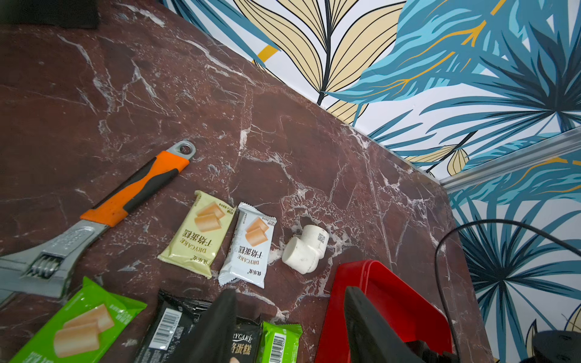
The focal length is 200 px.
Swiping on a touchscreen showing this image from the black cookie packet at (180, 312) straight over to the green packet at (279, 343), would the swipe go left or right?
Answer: right
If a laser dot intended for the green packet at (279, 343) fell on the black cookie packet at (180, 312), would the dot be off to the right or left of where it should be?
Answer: left
